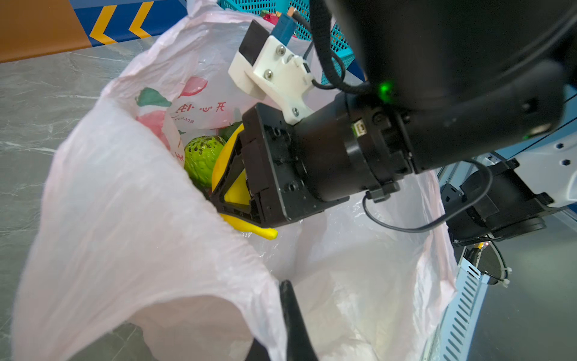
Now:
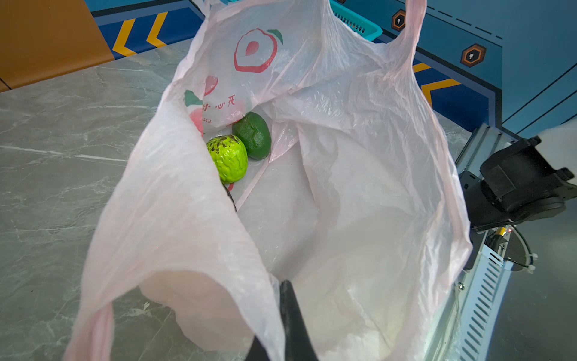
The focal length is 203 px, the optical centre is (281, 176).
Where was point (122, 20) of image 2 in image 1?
[101, 5]
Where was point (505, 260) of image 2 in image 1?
[482, 273]
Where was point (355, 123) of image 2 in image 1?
hidden
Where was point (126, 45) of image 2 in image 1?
[106, 32]
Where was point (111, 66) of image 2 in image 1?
[87, 53]
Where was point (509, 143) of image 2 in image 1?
[488, 160]
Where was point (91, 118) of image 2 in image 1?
[59, 108]
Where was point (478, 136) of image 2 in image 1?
hidden
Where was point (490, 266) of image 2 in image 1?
[468, 279]
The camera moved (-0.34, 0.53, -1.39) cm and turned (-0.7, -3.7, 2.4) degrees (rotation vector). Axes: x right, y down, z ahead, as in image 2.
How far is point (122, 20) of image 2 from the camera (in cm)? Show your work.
Same point in image 1: (101, 5)
Lens distortion: small, but non-square pixels can throw off triangulation
Depth: about 48.4 cm
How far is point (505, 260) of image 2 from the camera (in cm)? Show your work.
Same point in image 1: (482, 273)
Lens distortion: small, but non-square pixels can throw off triangulation
Depth: about 33.5 cm
